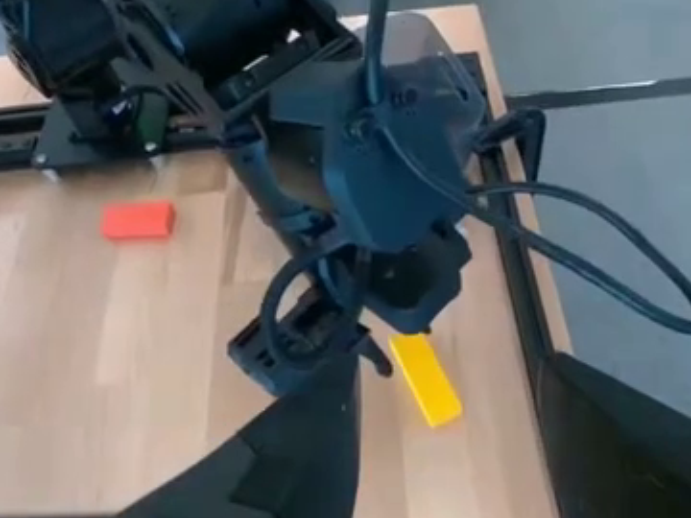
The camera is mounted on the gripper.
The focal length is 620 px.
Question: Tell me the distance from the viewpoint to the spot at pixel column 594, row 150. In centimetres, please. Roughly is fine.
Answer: approximately 153 cm

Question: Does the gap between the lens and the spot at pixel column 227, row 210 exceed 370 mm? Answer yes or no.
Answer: yes

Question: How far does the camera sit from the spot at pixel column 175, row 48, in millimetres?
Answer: approximately 278 mm

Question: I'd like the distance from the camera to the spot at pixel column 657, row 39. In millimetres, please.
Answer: approximately 1734 mm

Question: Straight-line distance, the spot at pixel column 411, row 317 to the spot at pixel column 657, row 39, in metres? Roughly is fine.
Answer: approximately 1.78 m

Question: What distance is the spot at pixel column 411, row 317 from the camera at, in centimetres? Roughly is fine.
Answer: approximately 33 cm

